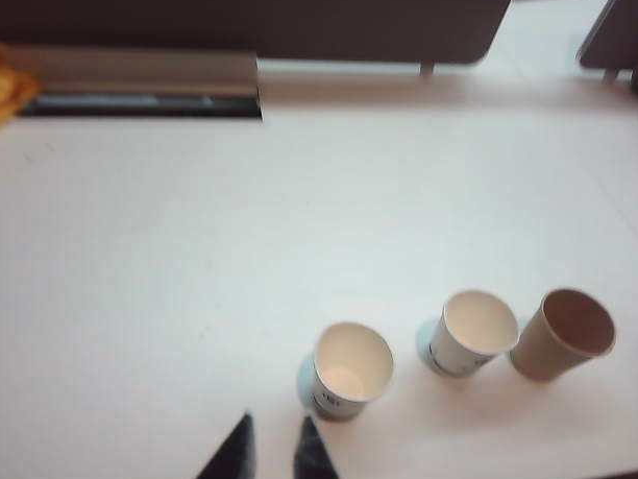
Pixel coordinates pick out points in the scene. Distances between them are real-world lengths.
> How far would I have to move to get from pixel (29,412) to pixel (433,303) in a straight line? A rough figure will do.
about 424 mm
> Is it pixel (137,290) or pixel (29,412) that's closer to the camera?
pixel (29,412)
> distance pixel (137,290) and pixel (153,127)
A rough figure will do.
about 283 mm
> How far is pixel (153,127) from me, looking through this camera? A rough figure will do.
about 697 mm
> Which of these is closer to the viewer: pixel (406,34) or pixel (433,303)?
pixel (433,303)
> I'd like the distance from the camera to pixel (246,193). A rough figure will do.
about 636 mm
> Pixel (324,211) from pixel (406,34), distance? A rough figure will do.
about 373 mm
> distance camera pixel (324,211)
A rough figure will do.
about 633 mm
